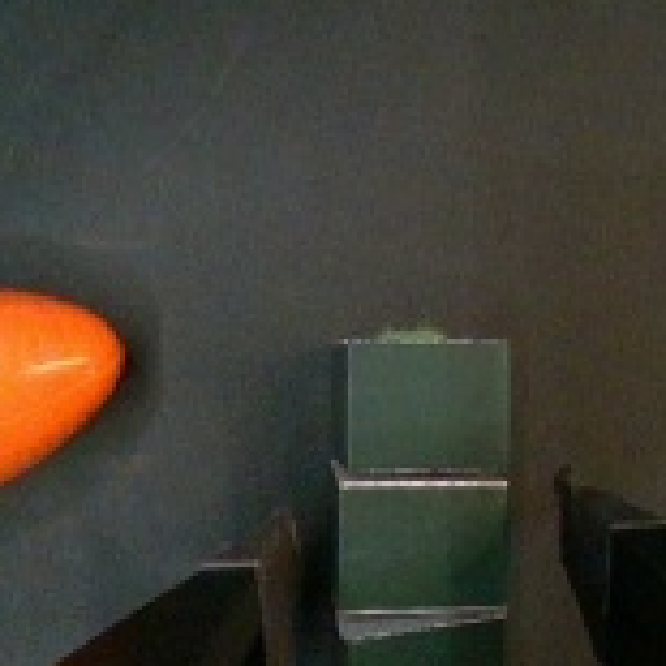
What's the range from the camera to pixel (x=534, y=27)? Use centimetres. 17.1
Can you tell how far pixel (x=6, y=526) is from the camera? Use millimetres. 167
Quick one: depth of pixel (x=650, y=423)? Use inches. 6.8
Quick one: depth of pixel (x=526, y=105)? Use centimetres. 17.1
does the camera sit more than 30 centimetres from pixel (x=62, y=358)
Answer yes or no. no
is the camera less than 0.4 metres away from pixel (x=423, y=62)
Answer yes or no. yes
